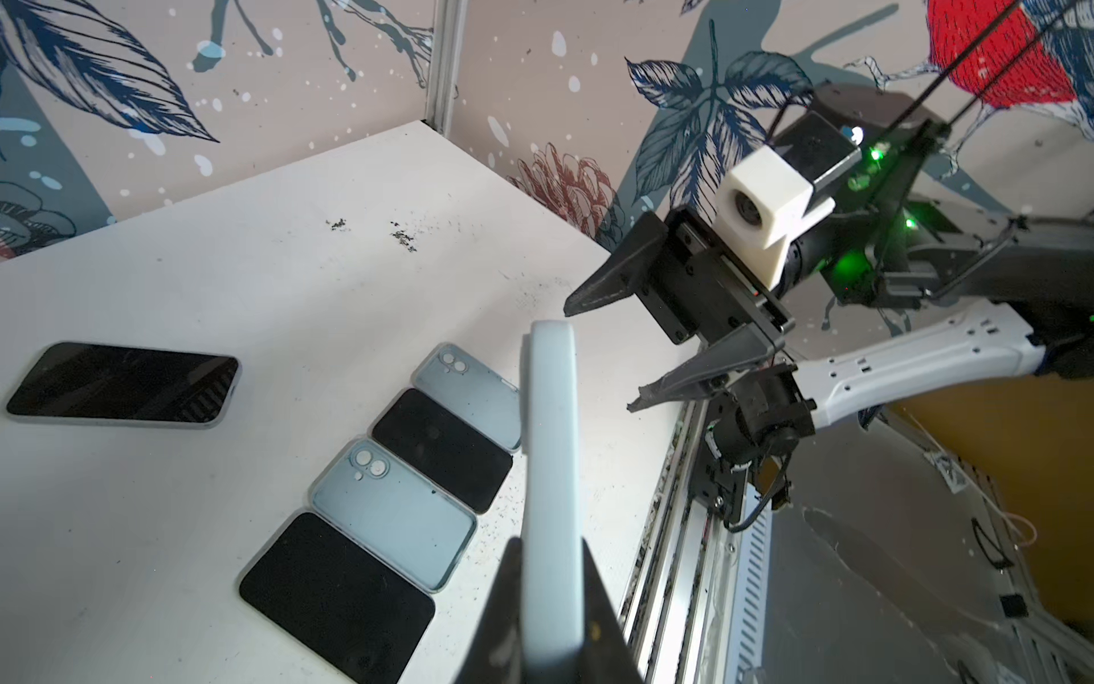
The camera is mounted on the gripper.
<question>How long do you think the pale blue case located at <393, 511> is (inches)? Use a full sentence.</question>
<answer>In the real world, the longest dimension of the pale blue case located at <393, 511> is about 5.9 inches.</answer>
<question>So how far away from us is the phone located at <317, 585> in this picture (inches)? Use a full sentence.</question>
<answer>From the look of it, the phone located at <317, 585> is 12.6 inches from the camera.</answer>
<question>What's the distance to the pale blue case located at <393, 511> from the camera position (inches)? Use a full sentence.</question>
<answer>The estimated depth of the pale blue case located at <393, 511> from the camera is 14.8 inches.</answer>
